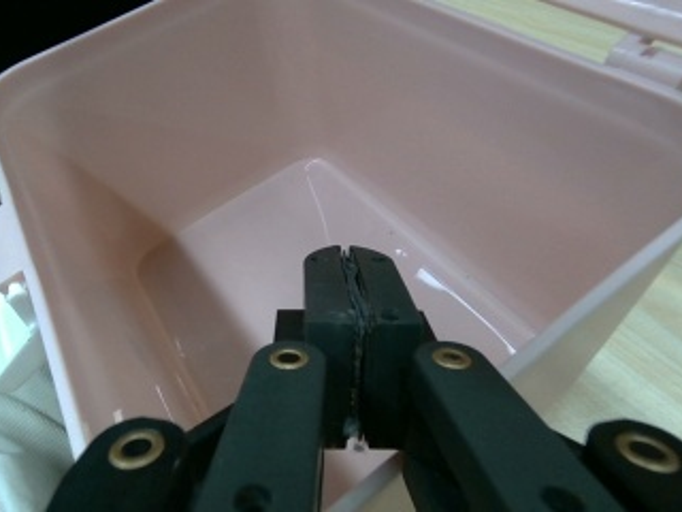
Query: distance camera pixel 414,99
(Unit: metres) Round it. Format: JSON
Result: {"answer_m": 0.21}
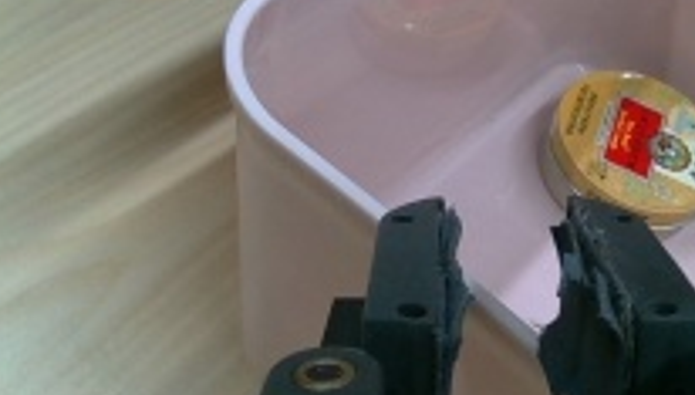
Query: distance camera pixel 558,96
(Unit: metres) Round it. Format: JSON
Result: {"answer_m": 0.31}
